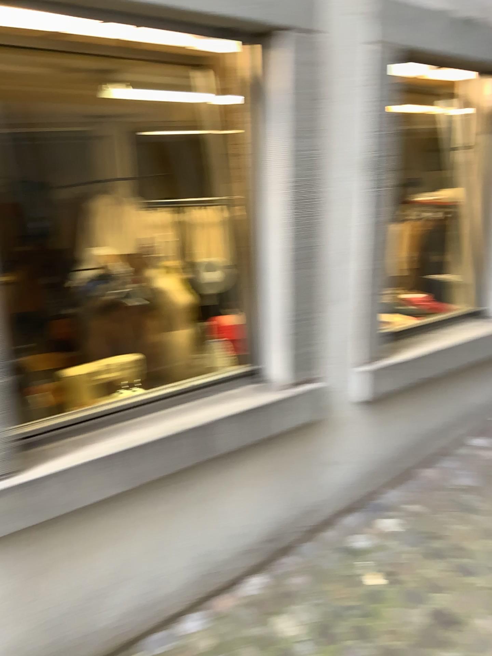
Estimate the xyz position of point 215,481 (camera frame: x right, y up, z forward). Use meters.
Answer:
(-0.10, -0.56, 1.90)

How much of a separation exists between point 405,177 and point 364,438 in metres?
1.41

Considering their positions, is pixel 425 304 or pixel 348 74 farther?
pixel 425 304

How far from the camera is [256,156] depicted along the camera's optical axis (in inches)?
69.1

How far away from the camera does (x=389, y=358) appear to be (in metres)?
2.38

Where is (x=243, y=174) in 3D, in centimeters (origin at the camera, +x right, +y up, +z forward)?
(0, 47, 177)

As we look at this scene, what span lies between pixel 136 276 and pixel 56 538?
2.63 meters

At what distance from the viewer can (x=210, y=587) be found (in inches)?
76.3

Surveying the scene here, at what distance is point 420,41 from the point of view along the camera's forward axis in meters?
2.14

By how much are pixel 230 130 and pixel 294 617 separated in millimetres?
1622

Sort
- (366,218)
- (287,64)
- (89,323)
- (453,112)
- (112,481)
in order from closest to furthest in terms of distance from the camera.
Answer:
1. (112,481)
2. (287,64)
3. (366,218)
4. (453,112)
5. (89,323)

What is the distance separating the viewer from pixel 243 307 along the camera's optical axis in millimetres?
1888

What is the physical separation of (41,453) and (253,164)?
1.08 meters

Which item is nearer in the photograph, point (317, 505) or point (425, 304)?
point (317, 505)

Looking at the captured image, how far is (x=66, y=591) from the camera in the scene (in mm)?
1595

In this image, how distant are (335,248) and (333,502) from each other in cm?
107

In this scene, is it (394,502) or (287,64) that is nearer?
(287,64)

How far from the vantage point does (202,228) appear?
2.03m

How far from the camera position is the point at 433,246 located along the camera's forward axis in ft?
9.68

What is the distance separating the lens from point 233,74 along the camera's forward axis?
1764 millimetres

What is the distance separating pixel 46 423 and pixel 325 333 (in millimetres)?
1054

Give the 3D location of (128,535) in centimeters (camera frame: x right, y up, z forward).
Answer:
(-36, -67, 170)

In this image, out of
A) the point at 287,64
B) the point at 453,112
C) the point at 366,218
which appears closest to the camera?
the point at 287,64
